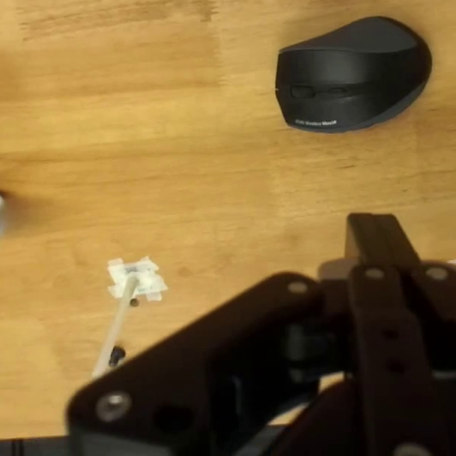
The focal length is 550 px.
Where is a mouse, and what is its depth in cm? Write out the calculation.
Pixel: (352, 73)
Edge pixels: (279, 105), (428, 49)
Size in the image = sqrt((428 - 279)**2 + (105 - 49)**2) = 159 px
Actual size ~ 10.4 cm
Depth = focal length * actual size / size in the image = 550 * 10.4 / 159 = 36.0 cm
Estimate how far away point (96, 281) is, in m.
0.471
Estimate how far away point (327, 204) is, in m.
0.428
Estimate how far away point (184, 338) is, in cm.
10.3
